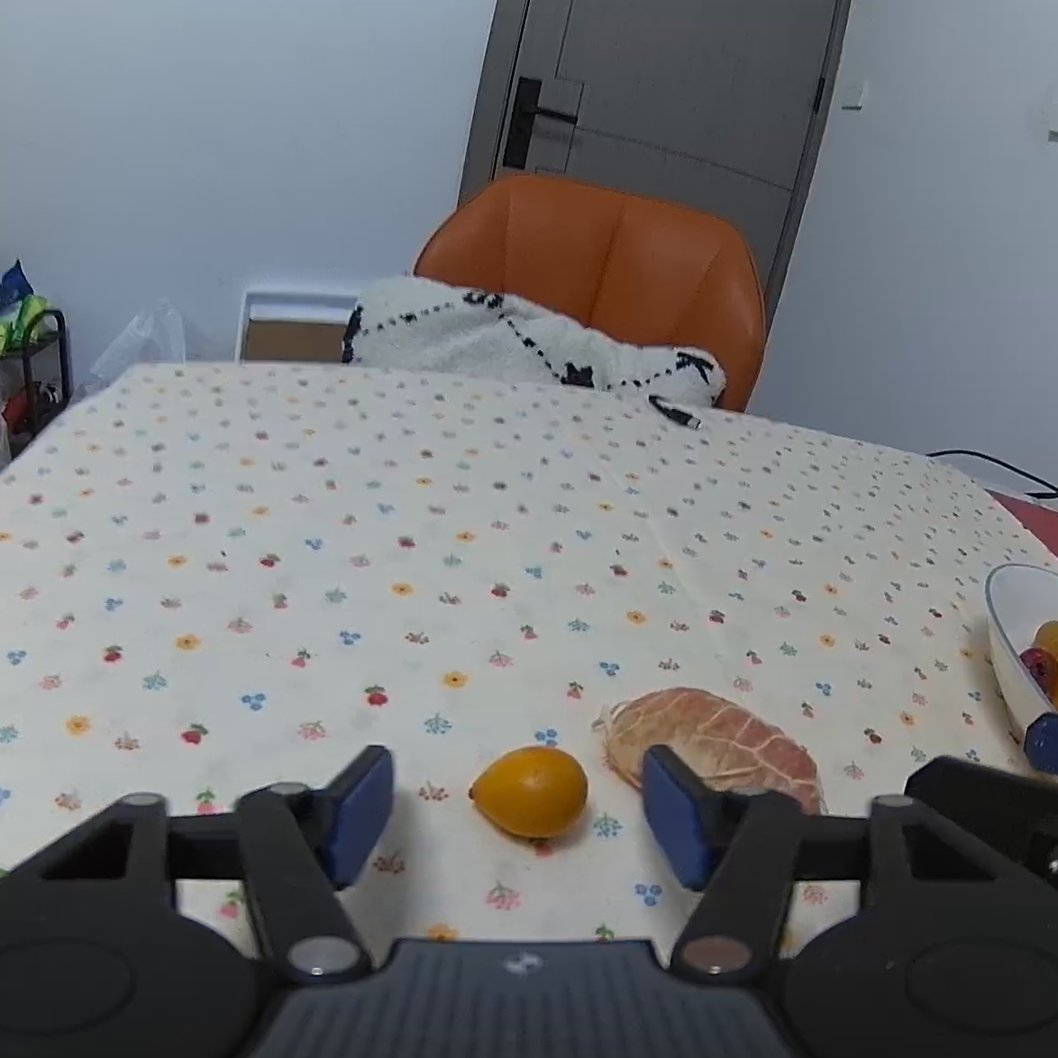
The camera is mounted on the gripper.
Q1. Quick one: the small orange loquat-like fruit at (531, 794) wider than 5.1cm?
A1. No

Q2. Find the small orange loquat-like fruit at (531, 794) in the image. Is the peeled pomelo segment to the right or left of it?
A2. right

